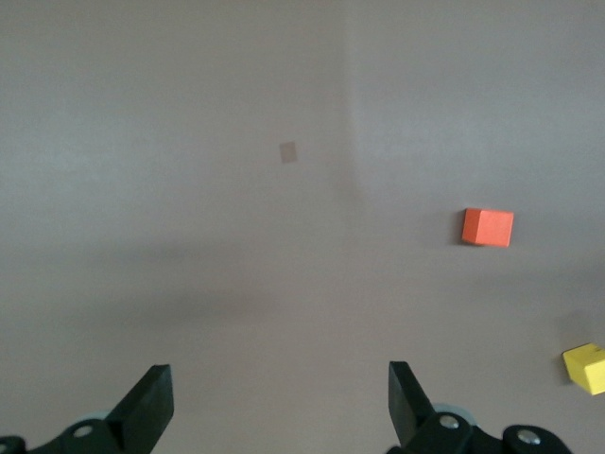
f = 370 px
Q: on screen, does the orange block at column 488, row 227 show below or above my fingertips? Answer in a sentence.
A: The orange block at column 488, row 227 appears above the fingertips in the 2D image.
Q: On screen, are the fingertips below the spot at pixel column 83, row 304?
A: Yes.
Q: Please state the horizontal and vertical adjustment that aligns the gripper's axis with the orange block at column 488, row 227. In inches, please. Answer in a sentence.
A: That's 10.6 inches right and 1.4 inches up.
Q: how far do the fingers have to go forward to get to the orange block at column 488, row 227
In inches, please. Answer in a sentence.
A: I'd say 14.1 inches.
